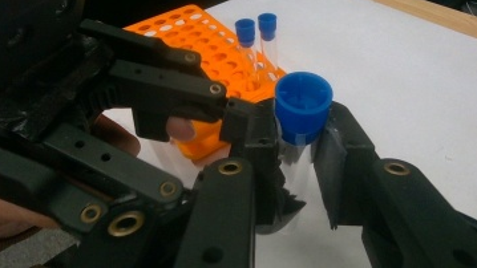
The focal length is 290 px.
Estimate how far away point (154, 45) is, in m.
0.142
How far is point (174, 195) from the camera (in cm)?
9.6
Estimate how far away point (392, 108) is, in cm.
30.8
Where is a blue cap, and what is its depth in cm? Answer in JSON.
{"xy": [304, 92], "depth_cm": 7.8}
